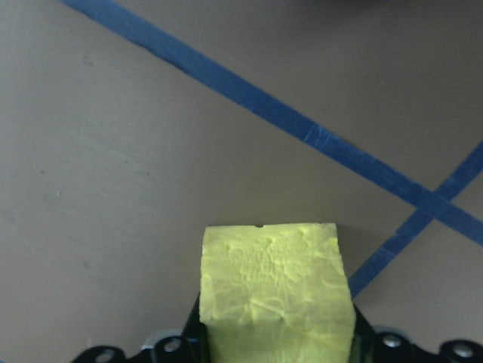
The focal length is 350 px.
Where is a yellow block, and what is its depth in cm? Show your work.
Location: (275, 305)
Opposite edges: (201, 293), (349, 293)
Size in pixels = 349 - 201 = 148 px
Actual size ≈ 5.4 cm
Depth = focal length * actual size / size in pixels = 350 * 5.4 / 148 = 12.8 cm
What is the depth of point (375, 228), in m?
0.162
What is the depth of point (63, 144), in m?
0.154
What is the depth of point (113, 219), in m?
0.170
